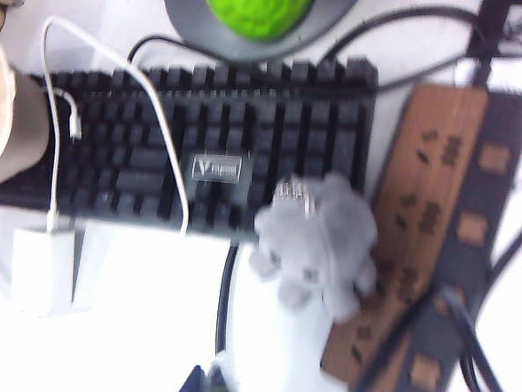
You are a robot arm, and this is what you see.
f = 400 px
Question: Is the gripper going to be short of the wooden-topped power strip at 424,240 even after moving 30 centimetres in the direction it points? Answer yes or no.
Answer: no

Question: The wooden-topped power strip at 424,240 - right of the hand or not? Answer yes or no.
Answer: yes

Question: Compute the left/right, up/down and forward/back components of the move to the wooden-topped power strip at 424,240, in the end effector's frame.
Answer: 11.3 centimetres right, 5.8 centimetres down, 13.5 centimetres forward

